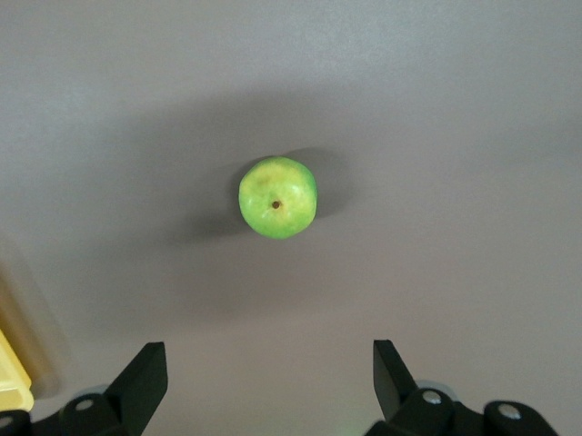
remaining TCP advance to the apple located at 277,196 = 7 inches.
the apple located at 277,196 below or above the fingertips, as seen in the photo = Above.
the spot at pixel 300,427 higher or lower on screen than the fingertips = Lower.
